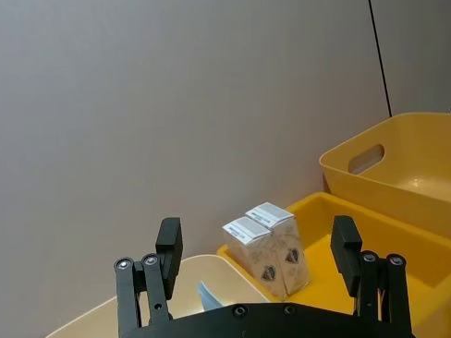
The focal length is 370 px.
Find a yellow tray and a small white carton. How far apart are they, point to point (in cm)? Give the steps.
Yellow tray: pixel (444, 266), depth ≈ 36.7 cm
Small white carton: pixel (271, 216), depth ≈ 43.8 cm
Offset across the image ≈ 17.6 cm
Depth offset = 43.8 − 36.7 = 7.1 cm
Total distance = √(offset across the image² + depth offset²) = √(17.6² + 7.1²) = 19.0 cm
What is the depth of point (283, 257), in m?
0.430
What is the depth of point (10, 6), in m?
0.334
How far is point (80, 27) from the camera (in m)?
0.364
